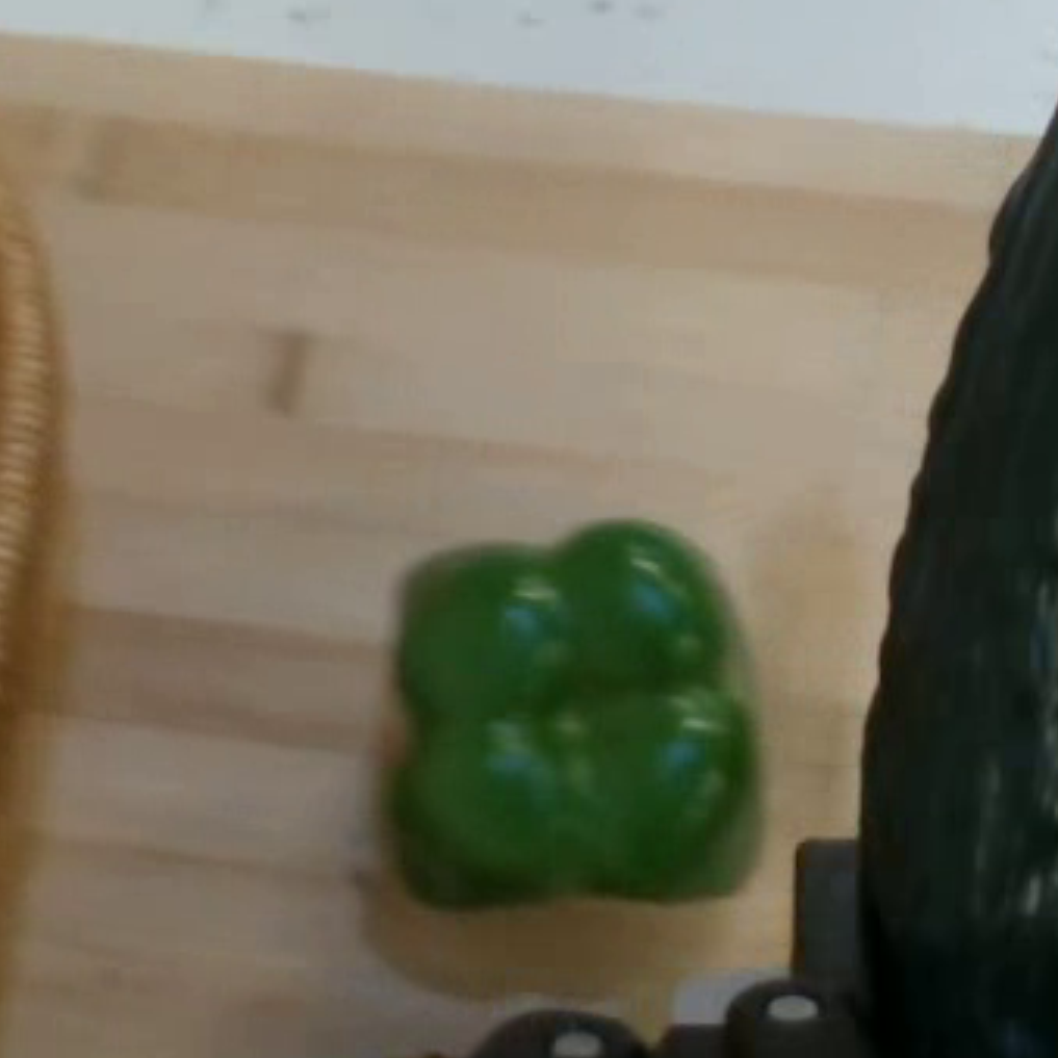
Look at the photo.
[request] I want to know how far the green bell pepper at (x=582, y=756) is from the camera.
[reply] 29.1 cm.
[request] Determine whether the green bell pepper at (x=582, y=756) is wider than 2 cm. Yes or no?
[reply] Yes.
